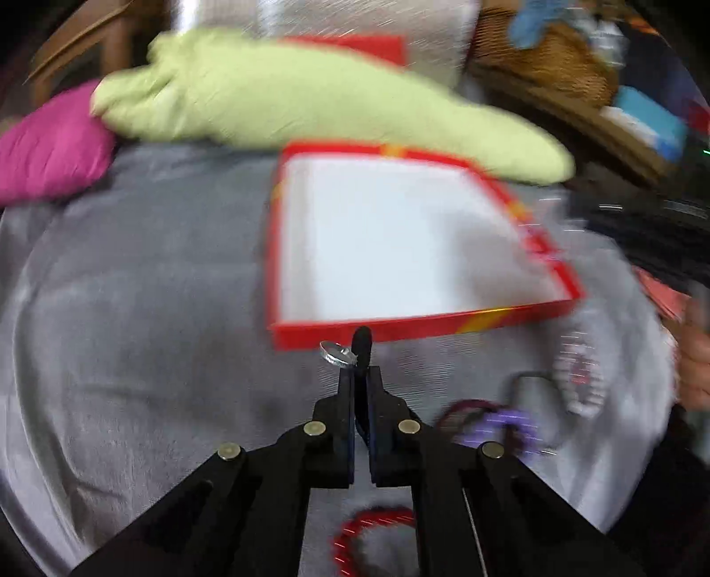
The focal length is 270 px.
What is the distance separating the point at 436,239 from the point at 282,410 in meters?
0.191

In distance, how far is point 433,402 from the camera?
150mm

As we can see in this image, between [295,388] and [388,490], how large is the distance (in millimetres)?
78

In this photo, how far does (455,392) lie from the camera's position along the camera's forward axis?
0.509ft

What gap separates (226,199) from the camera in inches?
10.03

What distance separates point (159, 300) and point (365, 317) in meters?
0.156

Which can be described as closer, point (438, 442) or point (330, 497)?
point (438, 442)

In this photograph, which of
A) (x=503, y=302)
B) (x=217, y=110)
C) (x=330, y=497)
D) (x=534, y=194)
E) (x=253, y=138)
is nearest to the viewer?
(x=330, y=497)

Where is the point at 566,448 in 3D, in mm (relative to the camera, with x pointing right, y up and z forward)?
(155, -105, 132)

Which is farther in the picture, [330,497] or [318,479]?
[330,497]

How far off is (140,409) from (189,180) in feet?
0.985

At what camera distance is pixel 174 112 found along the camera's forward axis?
236mm

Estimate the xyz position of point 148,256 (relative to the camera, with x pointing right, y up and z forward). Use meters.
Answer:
(-0.189, 0.044, 0.194)

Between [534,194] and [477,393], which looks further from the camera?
[534,194]

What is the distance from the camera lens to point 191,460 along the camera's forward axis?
4.37 inches

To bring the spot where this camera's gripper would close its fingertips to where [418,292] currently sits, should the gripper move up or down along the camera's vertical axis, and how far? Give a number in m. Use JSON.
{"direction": "up", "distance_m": 0.043}

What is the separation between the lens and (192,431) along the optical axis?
12.1 centimetres

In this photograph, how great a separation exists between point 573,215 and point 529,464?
17.0 cm

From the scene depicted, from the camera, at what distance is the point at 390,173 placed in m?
0.308

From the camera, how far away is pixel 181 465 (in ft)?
0.353

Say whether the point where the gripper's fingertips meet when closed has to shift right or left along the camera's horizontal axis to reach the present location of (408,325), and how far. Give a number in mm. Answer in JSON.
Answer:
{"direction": "right", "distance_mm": 31}

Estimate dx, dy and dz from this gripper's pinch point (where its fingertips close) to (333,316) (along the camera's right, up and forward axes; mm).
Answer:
(-14, 27, 45)

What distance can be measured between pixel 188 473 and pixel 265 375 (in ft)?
0.252

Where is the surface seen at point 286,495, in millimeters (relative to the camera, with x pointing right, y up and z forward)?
(-16, -46, 52)

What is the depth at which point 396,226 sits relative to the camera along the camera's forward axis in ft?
0.789

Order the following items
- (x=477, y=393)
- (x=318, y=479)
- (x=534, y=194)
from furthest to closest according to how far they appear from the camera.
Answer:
(x=534, y=194), (x=477, y=393), (x=318, y=479)

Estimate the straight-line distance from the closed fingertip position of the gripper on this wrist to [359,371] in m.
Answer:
0.016
